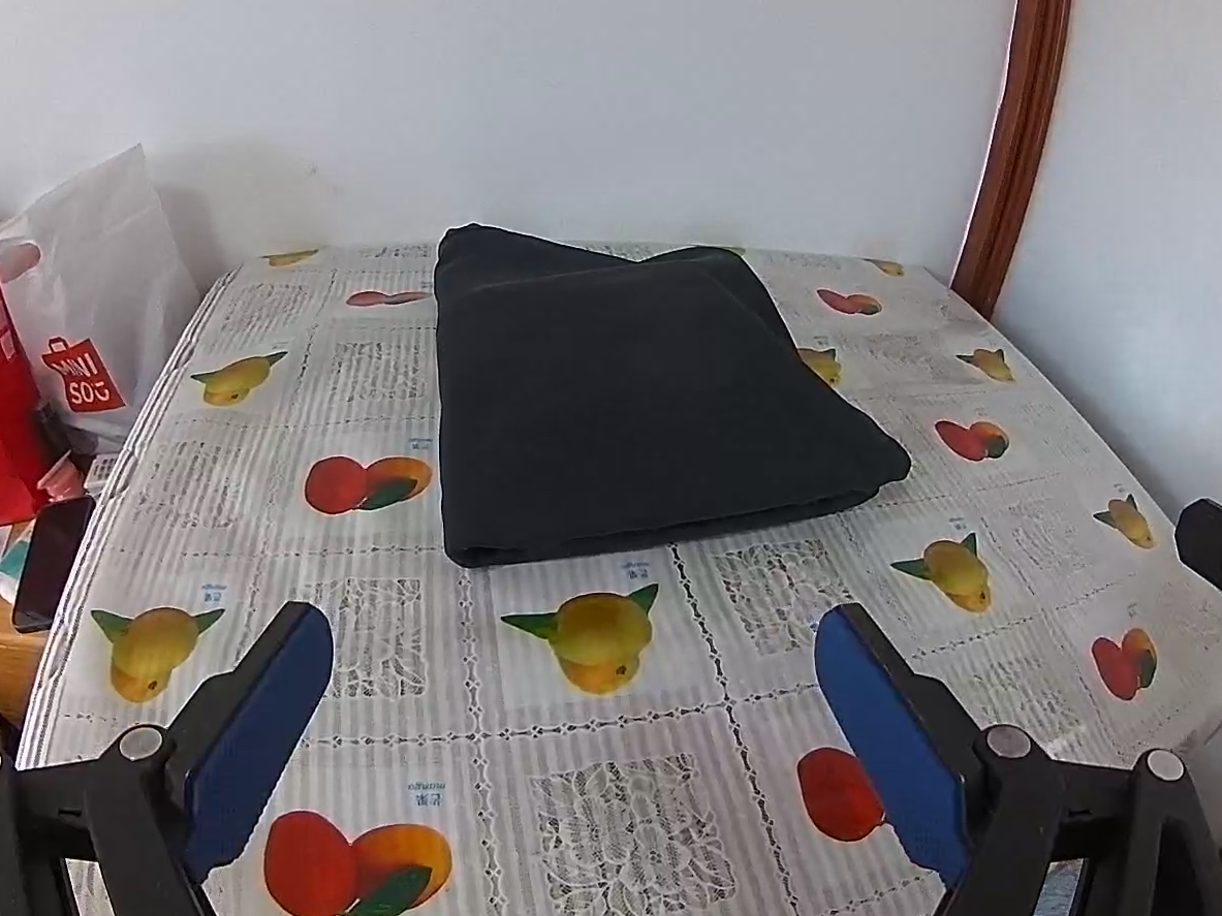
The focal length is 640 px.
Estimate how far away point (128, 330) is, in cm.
57.9
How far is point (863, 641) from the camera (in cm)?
9.3
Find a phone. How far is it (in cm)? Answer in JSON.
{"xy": [50, 565], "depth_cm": 42.2}
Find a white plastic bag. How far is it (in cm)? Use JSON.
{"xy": [87, 307], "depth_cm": 53.2}
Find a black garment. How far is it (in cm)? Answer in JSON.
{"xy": [636, 397], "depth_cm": 36.7}
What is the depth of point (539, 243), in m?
0.57
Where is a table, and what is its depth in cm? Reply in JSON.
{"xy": [647, 813], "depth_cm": 23.7}
